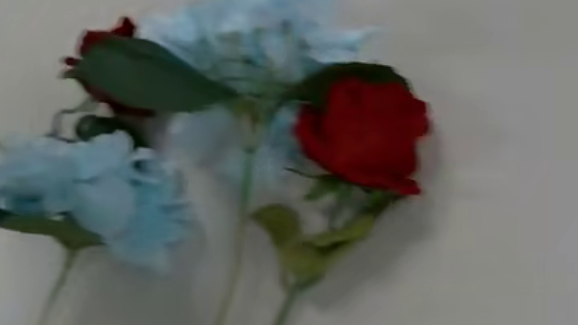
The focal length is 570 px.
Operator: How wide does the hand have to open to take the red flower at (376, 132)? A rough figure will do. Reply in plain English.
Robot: I'd put it at 3 inches.
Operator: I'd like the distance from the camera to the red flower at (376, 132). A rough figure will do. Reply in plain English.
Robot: Approximately 13 inches.
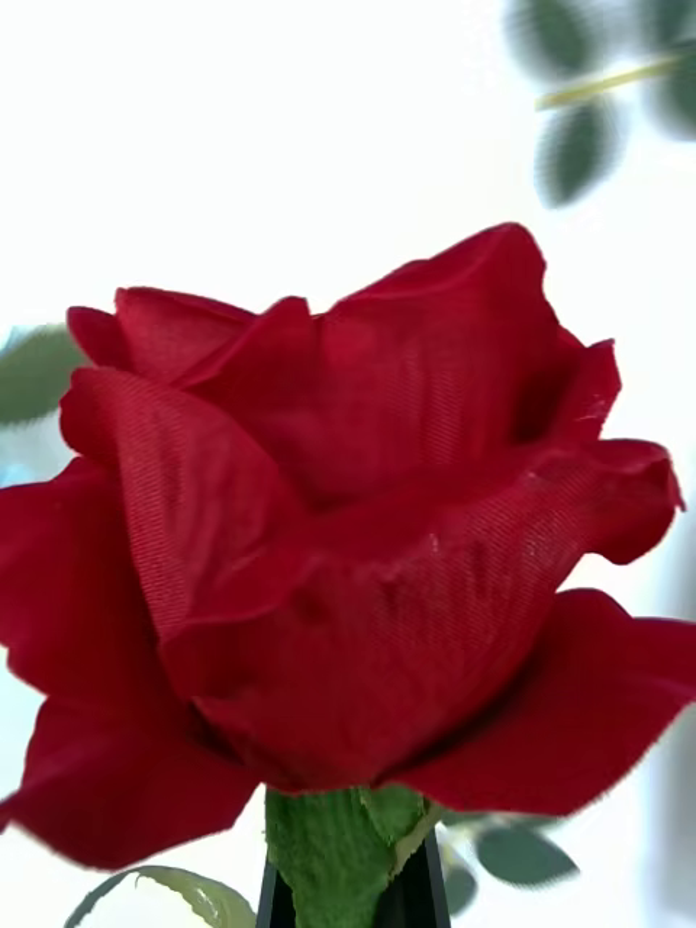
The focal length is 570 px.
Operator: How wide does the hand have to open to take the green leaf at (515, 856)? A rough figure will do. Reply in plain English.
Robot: I'd put it at 2 inches.
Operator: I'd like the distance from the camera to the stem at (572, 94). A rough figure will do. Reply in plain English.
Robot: Approximately 10 inches.
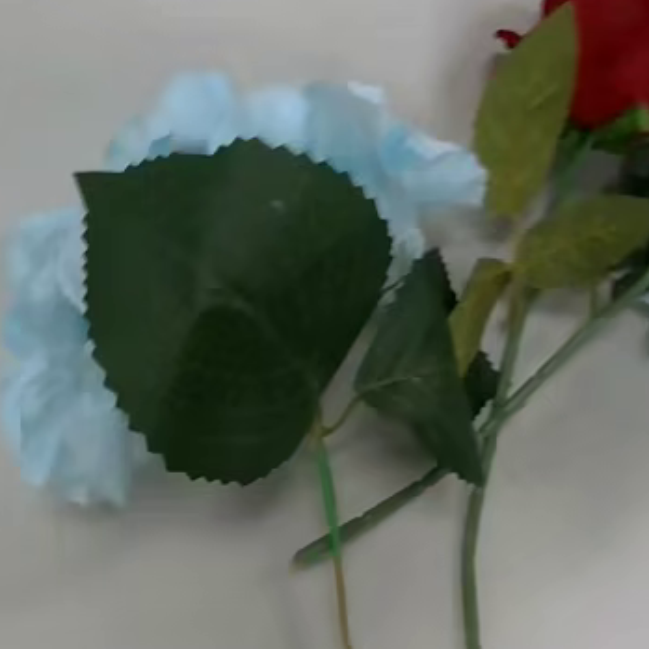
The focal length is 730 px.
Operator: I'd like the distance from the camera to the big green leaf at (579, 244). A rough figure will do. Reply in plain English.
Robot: Approximately 11 inches.
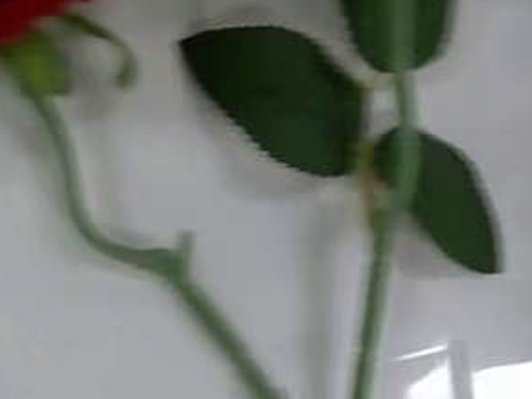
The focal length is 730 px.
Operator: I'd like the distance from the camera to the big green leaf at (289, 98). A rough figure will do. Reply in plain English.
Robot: Approximately 8 inches.
